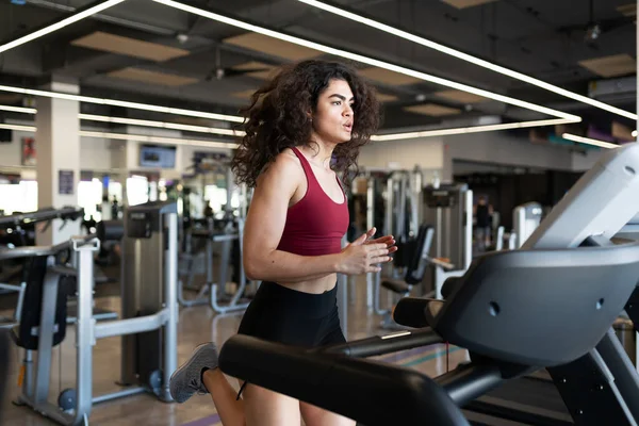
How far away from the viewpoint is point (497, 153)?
16.8 meters

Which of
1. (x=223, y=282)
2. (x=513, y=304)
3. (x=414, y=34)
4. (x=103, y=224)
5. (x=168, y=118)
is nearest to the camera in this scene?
(x=513, y=304)

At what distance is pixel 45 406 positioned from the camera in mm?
3348

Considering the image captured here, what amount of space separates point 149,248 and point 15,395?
1.18 metres

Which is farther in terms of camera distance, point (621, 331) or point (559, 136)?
point (559, 136)

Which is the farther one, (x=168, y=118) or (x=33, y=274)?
(x=168, y=118)

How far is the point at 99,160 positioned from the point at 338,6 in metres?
11.1

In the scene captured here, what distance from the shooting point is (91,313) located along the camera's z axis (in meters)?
3.17

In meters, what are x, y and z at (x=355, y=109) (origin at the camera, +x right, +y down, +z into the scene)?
(0.10, -0.29, 1.71)

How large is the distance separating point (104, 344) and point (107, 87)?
6.65 m

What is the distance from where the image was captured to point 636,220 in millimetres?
1384

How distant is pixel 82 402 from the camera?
309cm

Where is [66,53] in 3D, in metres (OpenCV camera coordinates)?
(-3.46, -2.17, 8.40)

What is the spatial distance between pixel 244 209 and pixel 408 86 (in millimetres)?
3780

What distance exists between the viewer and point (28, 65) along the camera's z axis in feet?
28.6

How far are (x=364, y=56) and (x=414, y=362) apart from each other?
2.80m

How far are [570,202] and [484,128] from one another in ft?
41.3

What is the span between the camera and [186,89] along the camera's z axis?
11156 millimetres

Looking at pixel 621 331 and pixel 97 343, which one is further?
pixel 97 343

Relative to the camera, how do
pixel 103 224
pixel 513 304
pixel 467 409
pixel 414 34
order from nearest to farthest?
pixel 513 304 < pixel 467 409 < pixel 103 224 < pixel 414 34

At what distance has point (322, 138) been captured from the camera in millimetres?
1584

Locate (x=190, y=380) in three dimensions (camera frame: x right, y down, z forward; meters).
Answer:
(-0.36, 0.47, 1.72)

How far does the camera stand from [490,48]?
27.9 ft
